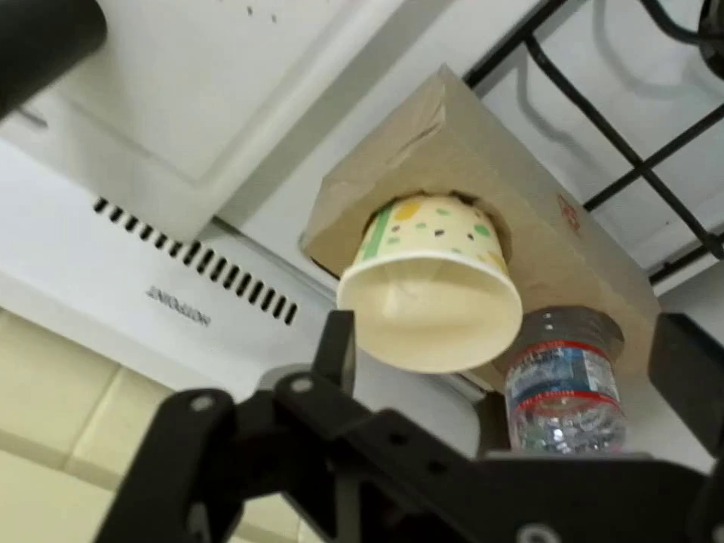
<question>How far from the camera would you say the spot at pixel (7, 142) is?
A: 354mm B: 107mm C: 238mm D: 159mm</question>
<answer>A</answer>
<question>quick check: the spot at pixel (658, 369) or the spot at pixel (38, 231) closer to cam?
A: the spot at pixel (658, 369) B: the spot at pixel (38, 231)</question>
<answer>A</answer>
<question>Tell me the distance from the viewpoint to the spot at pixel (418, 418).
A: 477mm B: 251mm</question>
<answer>A</answer>
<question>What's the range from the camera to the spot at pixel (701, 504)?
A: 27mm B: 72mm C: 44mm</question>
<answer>B</answer>
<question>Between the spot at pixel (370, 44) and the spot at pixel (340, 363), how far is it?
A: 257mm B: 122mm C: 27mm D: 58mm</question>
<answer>A</answer>
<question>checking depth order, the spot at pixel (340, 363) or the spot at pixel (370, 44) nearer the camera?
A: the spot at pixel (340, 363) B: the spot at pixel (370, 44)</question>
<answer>A</answer>
